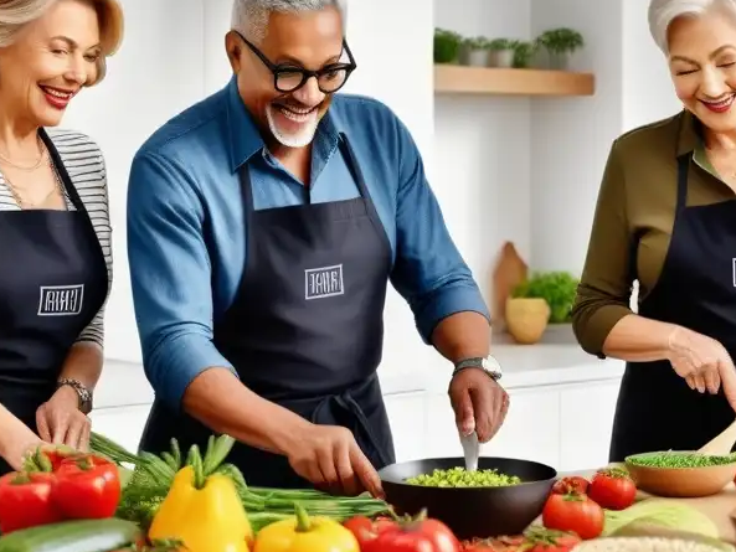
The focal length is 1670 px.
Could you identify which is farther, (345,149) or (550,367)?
(550,367)

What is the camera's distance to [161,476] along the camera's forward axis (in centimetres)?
204

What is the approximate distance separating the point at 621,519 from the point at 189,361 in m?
0.65

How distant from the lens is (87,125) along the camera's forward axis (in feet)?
15.1

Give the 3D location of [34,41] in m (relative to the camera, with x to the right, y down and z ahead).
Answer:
(-0.51, -0.36, 2.58)

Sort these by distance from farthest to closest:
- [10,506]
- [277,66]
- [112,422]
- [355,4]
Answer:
[355,4], [112,422], [277,66], [10,506]

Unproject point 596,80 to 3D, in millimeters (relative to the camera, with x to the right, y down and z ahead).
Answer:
(746, -641, 5421)

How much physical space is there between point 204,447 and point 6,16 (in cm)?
75

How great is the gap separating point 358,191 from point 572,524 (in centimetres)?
84

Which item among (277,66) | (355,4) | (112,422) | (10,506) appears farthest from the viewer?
(355,4)

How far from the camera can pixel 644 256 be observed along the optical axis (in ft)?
9.63

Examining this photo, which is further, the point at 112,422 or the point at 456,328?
the point at 112,422

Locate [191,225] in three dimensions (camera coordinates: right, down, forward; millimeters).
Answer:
(-269, -78, 2562)

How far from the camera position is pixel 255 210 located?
104 inches

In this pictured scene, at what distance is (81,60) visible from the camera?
2621 mm

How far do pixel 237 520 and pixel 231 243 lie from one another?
85cm

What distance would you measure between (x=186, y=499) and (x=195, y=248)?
0.76 metres

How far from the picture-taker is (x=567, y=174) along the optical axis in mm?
5522

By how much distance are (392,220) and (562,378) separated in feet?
6.93

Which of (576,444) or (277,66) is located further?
(576,444)

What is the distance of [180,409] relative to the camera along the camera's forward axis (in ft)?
8.35

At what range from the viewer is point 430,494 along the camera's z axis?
80.4 inches

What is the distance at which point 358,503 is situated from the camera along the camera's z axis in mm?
2125
